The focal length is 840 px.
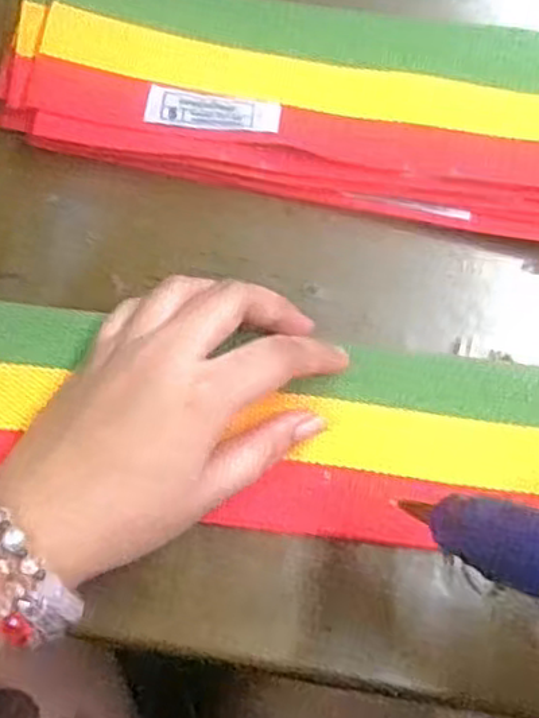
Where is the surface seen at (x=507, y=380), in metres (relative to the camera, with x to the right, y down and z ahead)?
(0.098, 0.009, 0.368)

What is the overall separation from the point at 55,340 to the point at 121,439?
79mm

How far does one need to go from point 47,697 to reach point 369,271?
29.0cm

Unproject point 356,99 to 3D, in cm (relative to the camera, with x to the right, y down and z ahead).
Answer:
(3.8, -11.5, 37.8)

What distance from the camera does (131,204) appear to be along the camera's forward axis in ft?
1.209

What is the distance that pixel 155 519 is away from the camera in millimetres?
295

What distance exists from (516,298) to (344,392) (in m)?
0.089

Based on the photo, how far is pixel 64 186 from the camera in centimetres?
37.0

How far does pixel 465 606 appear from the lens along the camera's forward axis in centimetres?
33.9

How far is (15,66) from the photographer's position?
366 millimetres

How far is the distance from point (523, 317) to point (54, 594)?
0.227 m

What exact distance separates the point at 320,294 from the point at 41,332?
12.1 centimetres

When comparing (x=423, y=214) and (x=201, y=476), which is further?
(x=423, y=214)

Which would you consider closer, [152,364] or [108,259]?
[152,364]

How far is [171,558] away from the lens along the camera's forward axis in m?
0.326

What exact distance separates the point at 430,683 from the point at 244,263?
18.4cm

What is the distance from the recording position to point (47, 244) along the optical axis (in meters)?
0.360

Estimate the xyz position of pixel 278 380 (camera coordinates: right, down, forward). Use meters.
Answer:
(0.003, 0.008, 0.312)

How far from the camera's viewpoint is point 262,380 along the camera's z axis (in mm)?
308

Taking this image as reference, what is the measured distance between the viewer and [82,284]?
13.99 inches
